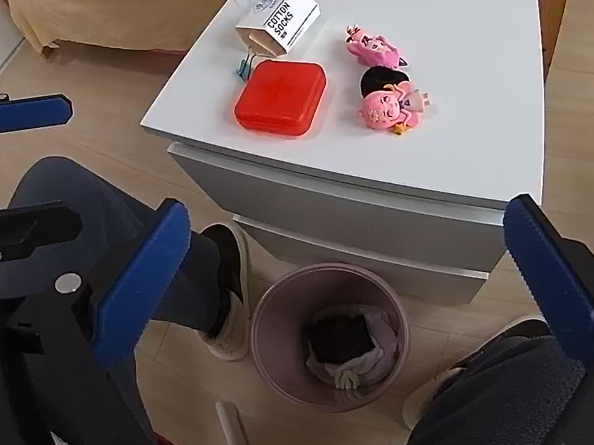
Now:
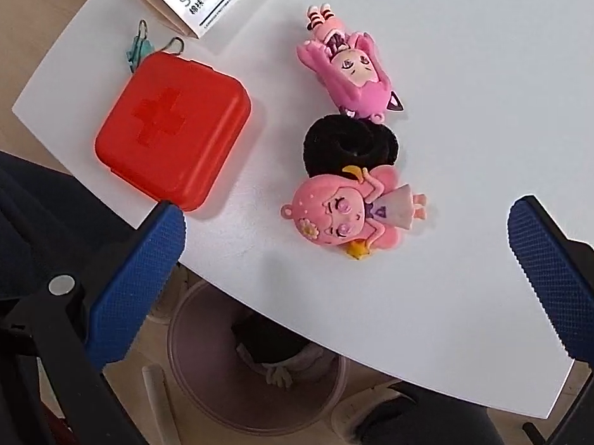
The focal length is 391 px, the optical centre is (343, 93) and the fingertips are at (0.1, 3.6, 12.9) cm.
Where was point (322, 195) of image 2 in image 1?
[376, 97]
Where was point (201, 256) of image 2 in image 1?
[310, 155]
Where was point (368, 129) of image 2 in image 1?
[391, 71]
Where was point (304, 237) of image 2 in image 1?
[369, 127]
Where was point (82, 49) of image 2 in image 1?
[197, 77]
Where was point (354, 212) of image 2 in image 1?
[394, 102]
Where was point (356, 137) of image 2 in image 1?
[386, 76]
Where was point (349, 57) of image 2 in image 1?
[375, 43]
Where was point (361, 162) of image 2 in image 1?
[392, 83]
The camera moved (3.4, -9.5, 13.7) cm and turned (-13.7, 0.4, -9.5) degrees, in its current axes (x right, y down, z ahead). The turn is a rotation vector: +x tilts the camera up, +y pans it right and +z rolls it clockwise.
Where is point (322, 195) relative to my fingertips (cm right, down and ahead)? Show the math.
Same point in image 1: (376, 97)
Lens distortion: small
Without the rotation = (376, 97) rotated by (13.7, -0.4, 9.5) degrees = (381, 8)
Shift in y = 8 − 195 = -187 px
Pixels from centre = 8 − 93 = -85 px
Depth = (focal length × move down − pixels from centre × move ahead) / shift = (391 × (-9.5) − (-85) × 13.7) / (-187) = (-3714.5 − (-1164.5)) / (-187) = -2550 / (-187) = 13.6 cm
Right of the camera = (x − centre x) × depth / focal length = (322 − 343) × 13.6 / 391 = -0.7 cm
Down from the camera = (y − centre y) × depth / focal length = (195 − 93) × 13.6 / 391 = 3.5 cm
From the fingertips = (right, down, depth) − fingertips = (-0.7, 3.5, 13.6) − (0.1, 3.6, 12.9) = (-0.8, -0.1, 0.7) cm
Is that point where the fingertips would close? maybe
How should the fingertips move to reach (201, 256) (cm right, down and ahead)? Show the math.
Same point in image 1: (310, 155)
Lens distortion: too large to triangulate
Depth ≈ 14.7 cm
Right of the camera ≈ -6.0 cm
Down from the camera ≈ 6.9 cm
From the fingertips = (right, down, depth) − fingertips = (-6.0, 6.9, 14.7) − (0.1, 3.6, 12.9) = (-6.1, 3.3, 1.8) cm
Is that point where the fingertips would close? no
